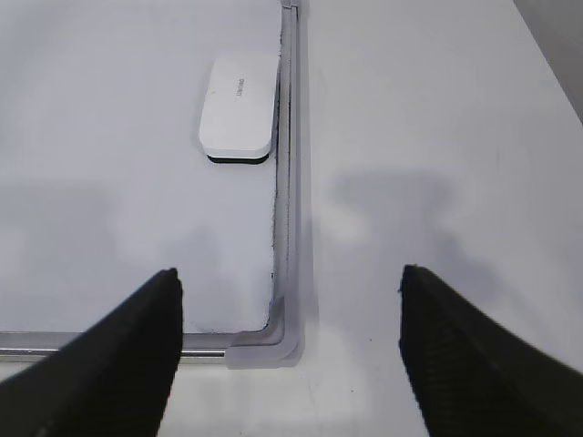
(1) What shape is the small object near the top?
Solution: It's a rectangular block with rounded corners.
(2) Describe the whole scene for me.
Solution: A wrist or gripper camera looks down at a pale, glossy table with a grey-framed white panel on the left side. A white block with a dark underside rests on the panel near its right edge. Two dark, blurry gripper tips come in from the bottom, and the right side of the table is bare.
(3) The white tabletop near [437, 137] or the spot at pixel [244, 226]: which one is farther away from the camera?
Solution: the white tabletop near [437, 137]
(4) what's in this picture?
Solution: A framed whiteboard with a white eraser-like block on it, lying on a pale tabletop, with two dark gripper fingertips at the bottom.
(5) Guess how far the spot at pixel [419, 296] is from the lens.
Solution: 105 mm
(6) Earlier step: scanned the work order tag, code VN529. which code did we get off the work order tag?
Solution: The work order tag code was VN529.
